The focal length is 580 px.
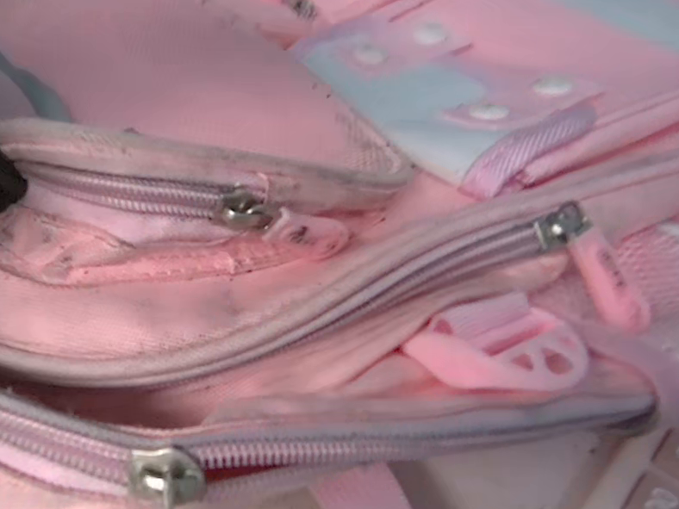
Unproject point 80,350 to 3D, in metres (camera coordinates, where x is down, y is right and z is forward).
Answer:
(0.020, -0.059, 0.123)

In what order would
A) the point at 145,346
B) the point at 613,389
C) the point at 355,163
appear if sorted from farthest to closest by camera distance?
the point at 355,163 > the point at 613,389 > the point at 145,346

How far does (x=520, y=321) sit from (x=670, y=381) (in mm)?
47

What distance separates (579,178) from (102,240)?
0.159 metres

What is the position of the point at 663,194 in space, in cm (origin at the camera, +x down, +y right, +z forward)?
(-1.6, 9.8, 23.0)

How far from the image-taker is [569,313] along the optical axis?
193 millimetres

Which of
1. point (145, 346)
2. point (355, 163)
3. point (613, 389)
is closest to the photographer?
point (145, 346)

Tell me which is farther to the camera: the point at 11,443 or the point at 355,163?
the point at 355,163

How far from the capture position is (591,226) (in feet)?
0.651

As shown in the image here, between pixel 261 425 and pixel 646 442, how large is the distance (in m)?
0.165

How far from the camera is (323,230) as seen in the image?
168 millimetres

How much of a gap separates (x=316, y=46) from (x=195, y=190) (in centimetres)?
14.5

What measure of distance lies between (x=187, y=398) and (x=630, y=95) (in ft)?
0.696

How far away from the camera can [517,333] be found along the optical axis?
6.73 inches

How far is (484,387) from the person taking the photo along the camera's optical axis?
16.0 centimetres

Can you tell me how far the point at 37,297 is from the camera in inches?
5.02

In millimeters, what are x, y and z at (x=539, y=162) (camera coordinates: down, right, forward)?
(-27, 61, 226)

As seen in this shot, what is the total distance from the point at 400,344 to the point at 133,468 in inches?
3.25

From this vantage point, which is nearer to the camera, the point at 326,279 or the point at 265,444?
the point at 265,444

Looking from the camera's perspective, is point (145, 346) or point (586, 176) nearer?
point (145, 346)

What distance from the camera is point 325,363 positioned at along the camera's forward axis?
15.2cm

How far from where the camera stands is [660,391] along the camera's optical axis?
0.188 meters

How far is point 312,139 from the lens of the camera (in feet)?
0.701
